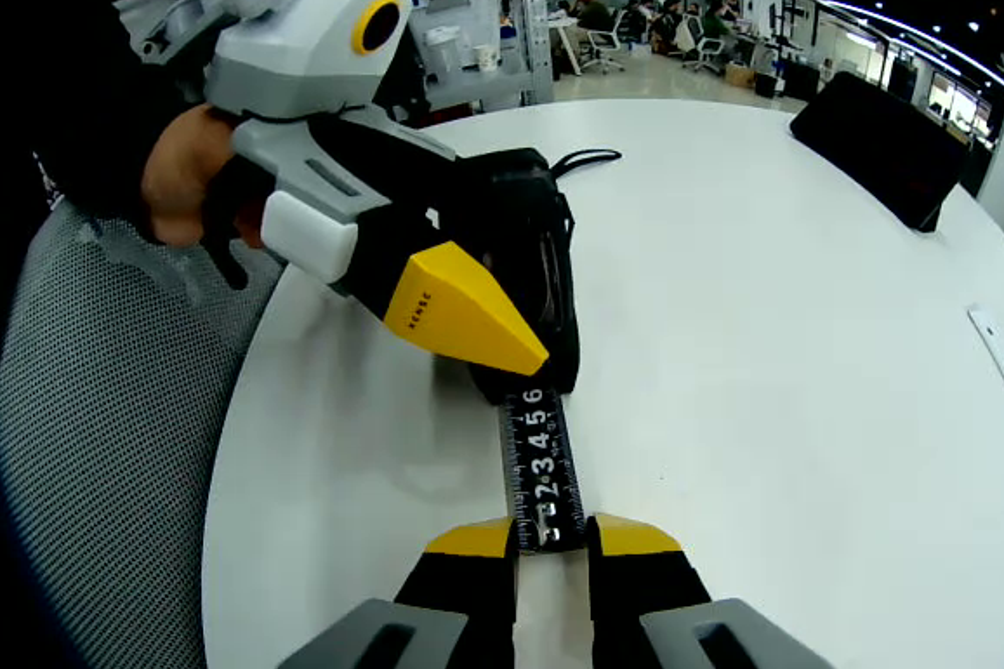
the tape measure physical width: 0.024 m.
